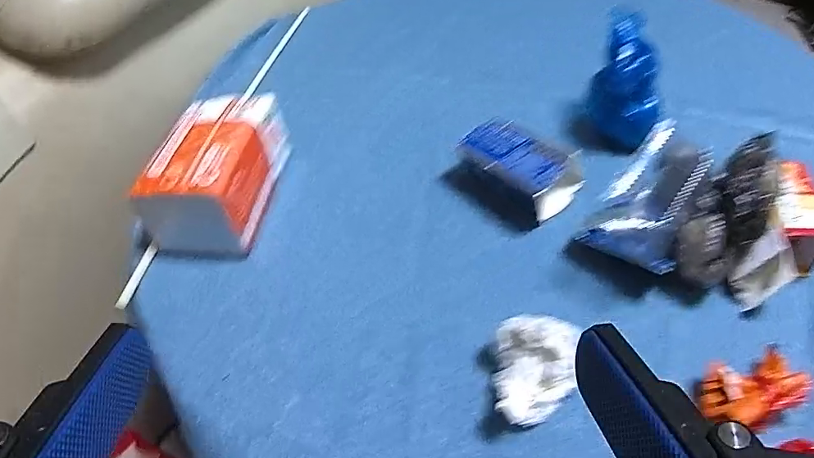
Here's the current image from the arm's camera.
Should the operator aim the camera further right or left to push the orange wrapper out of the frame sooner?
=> Left
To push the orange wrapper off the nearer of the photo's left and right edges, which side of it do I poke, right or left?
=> Left
